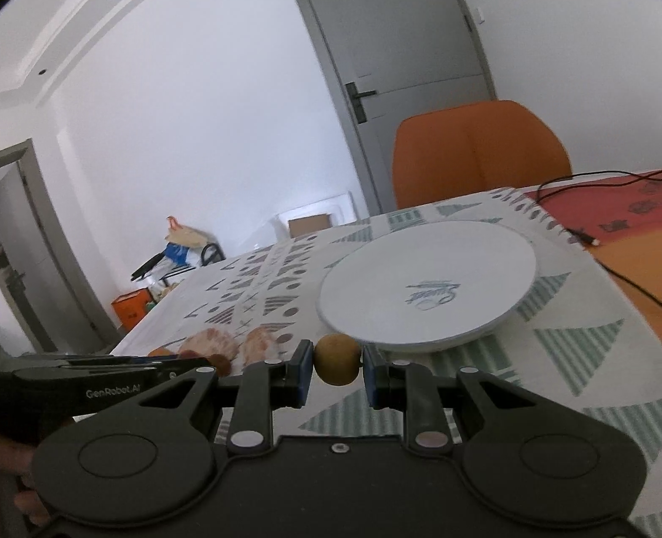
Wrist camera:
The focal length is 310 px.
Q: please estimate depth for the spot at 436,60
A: 134.4cm.
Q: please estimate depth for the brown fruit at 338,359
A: 12.0cm.
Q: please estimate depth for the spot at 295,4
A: 128.6cm.
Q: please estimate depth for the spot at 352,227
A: 54.9cm.
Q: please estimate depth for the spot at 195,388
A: 7.6cm.
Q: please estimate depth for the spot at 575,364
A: 16.2cm.
